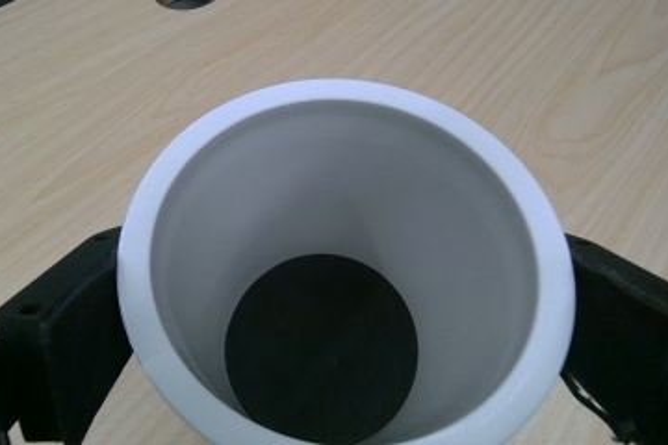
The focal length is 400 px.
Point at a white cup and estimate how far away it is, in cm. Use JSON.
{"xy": [338, 167], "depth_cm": 10.4}
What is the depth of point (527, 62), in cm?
24.9
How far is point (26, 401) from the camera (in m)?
0.061
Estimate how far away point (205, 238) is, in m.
0.099
